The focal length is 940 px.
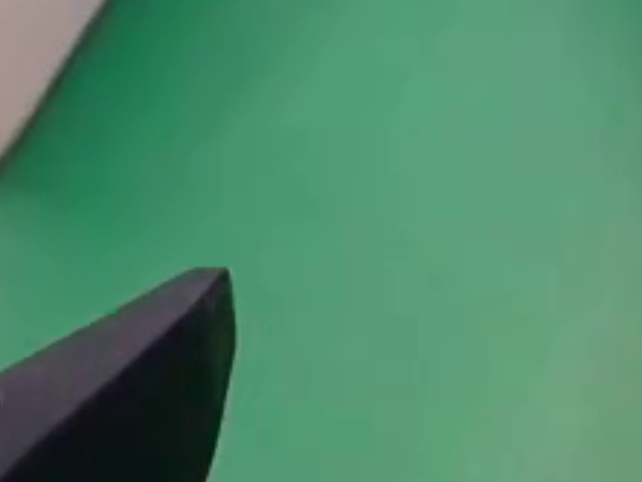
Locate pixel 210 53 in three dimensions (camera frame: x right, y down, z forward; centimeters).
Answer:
(-4.3, -7.6, 37.9)

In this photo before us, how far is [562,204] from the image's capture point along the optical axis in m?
0.293

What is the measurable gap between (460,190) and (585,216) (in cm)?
4.3

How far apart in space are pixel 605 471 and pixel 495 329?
0.052 m

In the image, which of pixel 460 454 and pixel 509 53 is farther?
pixel 509 53

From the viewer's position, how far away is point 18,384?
3.12 inches

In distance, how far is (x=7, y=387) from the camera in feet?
0.258

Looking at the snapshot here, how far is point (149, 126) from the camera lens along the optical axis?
37.4 cm

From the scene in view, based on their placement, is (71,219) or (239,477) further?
(71,219)

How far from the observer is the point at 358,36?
1.165ft

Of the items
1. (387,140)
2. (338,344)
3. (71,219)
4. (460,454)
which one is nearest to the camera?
(460,454)

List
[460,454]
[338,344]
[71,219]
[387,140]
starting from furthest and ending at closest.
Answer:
[71,219] > [387,140] > [338,344] > [460,454]

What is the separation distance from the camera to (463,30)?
1.110 ft

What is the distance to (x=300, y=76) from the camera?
0.357m

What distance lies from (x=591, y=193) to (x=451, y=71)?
73 mm

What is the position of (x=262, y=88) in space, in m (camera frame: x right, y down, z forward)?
(-0.022, -0.059, 0.361)

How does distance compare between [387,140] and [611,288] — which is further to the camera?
[387,140]

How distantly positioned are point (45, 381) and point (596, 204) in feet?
0.777

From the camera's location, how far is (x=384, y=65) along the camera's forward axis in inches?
13.57

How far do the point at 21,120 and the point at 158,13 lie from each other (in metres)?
0.071

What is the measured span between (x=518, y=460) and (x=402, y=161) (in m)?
0.109

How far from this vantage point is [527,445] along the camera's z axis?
0.266 m

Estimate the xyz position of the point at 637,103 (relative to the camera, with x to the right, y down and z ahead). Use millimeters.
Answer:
(104, -45, 298)
